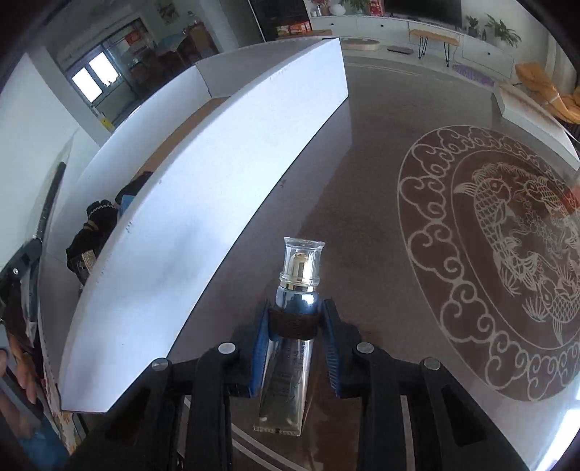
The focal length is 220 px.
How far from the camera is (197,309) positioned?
18.4 cm

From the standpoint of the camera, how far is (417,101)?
239 millimetres

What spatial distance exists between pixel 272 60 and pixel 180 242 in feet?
1.029

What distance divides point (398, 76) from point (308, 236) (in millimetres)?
365

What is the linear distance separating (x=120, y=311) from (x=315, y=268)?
0.444 ft

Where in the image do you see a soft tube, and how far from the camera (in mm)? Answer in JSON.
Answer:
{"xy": [295, 312], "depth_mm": 113}

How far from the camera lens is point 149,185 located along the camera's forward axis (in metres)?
0.114

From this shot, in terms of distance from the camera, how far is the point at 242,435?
0.128m

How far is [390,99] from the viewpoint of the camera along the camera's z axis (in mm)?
251

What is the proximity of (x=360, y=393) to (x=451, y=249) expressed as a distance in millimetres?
144

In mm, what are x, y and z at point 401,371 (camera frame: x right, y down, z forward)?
(41, 46, 68)

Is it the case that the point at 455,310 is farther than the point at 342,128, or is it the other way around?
the point at 342,128

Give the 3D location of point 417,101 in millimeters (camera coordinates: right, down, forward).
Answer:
(183, -218, 239)

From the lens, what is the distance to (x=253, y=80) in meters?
0.147

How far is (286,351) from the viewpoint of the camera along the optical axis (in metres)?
0.109

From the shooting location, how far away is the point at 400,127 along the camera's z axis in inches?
8.66

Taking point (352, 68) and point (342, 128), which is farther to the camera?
point (352, 68)

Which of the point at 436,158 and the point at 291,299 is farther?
the point at 436,158
